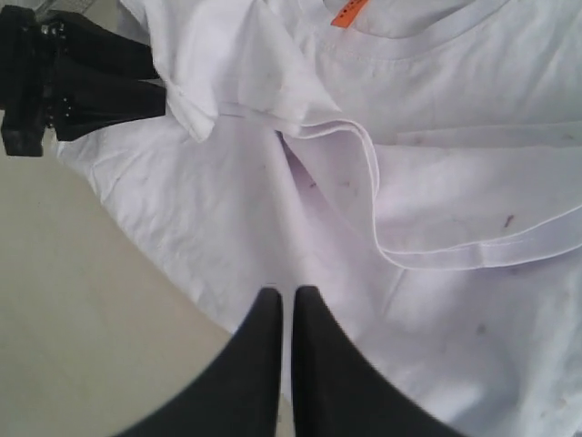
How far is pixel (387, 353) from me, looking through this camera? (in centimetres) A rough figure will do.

26 centimetres.

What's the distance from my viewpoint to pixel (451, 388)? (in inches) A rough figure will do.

9 inches.

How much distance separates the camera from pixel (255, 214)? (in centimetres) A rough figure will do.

33 centimetres.

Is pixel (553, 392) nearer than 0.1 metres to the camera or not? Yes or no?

No.

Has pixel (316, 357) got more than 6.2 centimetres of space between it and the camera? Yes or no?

Yes.

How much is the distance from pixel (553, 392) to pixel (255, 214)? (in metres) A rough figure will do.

0.20 metres.

